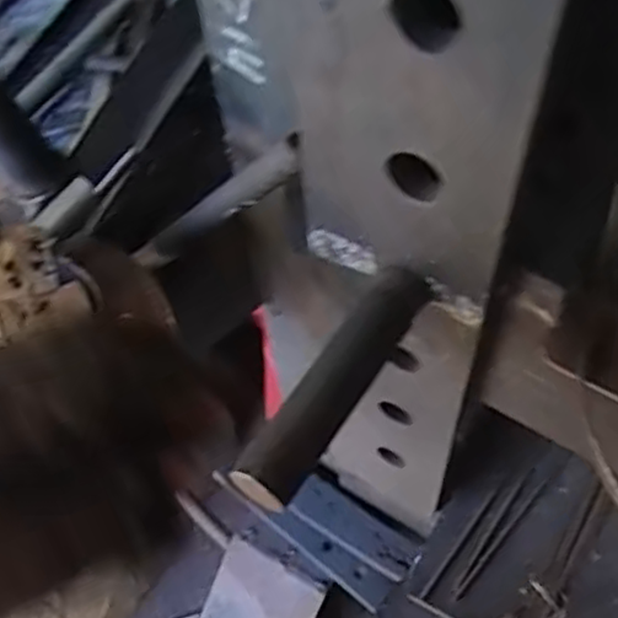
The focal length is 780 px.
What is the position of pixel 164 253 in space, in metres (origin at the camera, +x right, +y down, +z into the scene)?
(-0.112, -0.042, 0.607)

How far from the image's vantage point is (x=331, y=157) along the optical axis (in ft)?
1.405

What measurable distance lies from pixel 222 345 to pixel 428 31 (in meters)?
0.896

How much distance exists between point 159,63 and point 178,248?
22.7 cm

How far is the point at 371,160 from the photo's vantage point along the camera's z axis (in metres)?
0.412

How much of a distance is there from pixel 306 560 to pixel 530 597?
0.324m

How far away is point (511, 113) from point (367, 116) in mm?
80

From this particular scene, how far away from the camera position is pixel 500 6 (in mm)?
300

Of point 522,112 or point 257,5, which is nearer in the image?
point 522,112

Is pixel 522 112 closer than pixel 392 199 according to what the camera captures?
Yes

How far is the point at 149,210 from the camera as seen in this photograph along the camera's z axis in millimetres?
824

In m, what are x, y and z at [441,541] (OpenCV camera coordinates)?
(0.158, 0.277, 0.917)

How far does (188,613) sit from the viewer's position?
1267 millimetres

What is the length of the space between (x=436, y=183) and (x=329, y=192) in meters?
0.072

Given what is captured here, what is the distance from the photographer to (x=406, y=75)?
35.5 cm

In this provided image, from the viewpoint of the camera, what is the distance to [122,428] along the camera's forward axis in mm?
245

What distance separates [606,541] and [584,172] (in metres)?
0.444

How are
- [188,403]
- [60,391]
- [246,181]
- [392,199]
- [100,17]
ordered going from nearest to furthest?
[60,391], [188,403], [392,199], [246,181], [100,17]

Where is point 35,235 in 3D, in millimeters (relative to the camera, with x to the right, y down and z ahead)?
(-172, -46, 497)

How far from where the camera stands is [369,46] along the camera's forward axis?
1.167ft

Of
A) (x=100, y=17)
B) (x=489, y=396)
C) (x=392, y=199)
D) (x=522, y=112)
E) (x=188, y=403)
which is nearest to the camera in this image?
(x=188, y=403)

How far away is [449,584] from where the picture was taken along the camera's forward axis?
88.3cm

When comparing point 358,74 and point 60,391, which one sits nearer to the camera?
point 60,391
